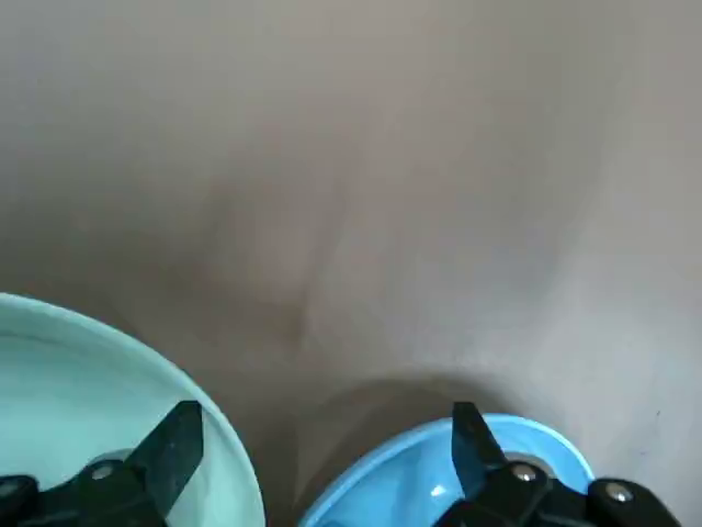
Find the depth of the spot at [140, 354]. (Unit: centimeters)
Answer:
The spot at [140, 354] sits 12.6 cm from the camera.
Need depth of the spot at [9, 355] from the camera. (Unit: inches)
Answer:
Relative to the camera, the spot at [9, 355] sits at a depth of 5.2 in.
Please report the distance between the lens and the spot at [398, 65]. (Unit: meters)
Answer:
The spot at [398, 65] has a depth from the camera of 0.175 m.
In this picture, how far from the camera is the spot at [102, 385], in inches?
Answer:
The distance between the lens and the spot at [102, 385] is 5.6 in.
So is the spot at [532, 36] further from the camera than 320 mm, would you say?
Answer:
no
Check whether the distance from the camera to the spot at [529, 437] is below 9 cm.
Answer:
no
